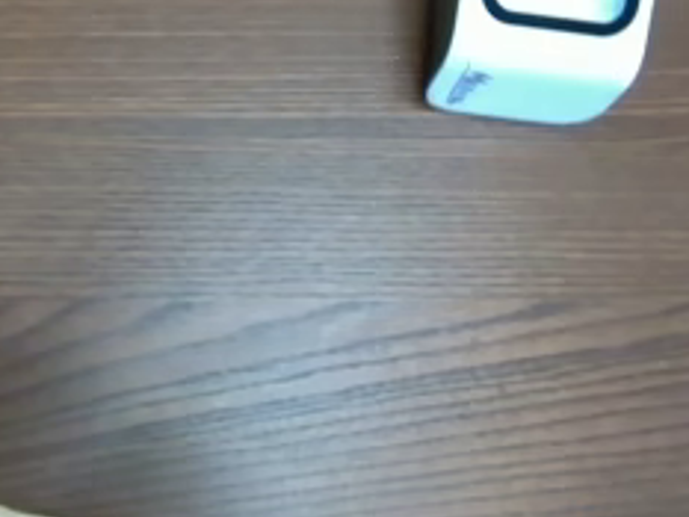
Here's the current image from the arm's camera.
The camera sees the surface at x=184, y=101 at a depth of 18.6 in.
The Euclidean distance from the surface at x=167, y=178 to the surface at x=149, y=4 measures 3.6 in.
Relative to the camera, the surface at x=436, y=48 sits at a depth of 18.7 in.
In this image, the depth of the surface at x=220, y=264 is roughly 18.2 in.
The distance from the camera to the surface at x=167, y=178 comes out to 18.3 in.
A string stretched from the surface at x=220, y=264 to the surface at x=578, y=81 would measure 7.3 in.
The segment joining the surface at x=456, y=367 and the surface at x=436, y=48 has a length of 6.1 in.
